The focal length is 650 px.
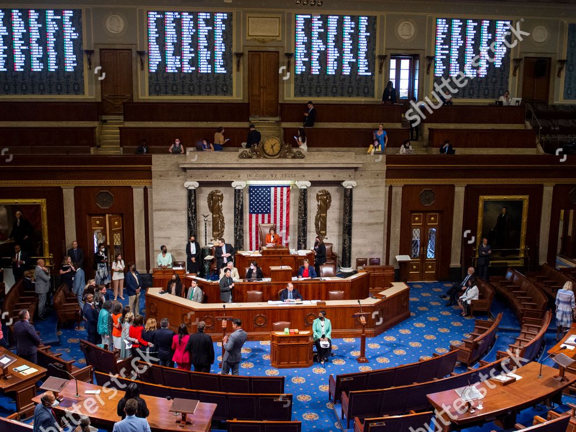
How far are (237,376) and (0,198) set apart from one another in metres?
11.1

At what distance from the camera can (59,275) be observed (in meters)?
18.3

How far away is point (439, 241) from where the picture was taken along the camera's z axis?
19.5 m

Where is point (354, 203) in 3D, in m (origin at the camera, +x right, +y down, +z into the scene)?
(1.95, -0.36, 18.89)

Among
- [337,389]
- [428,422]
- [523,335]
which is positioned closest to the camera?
[428,422]

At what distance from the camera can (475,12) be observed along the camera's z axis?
75.0ft

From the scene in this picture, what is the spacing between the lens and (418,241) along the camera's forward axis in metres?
19.5

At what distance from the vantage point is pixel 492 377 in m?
10.2

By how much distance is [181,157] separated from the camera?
1824cm

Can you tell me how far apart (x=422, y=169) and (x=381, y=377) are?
9.81 meters

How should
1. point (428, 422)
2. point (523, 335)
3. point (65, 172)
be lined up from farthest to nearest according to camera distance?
point (65, 172), point (523, 335), point (428, 422)

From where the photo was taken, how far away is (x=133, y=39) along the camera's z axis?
21653 millimetres

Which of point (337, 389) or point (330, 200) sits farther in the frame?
point (330, 200)

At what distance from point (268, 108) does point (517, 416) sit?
569 inches

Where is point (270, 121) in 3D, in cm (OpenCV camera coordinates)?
(-57, -315, 2177)

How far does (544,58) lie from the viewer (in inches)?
924

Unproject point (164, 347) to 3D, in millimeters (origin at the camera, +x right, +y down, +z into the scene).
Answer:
(-2148, 2288, 11165)

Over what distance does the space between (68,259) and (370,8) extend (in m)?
13.3

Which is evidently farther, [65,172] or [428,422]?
[65,172]

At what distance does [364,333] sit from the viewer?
1284cm

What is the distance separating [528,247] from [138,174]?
11881 mm

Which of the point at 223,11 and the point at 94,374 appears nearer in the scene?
the point at 94,374

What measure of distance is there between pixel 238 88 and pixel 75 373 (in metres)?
13.8
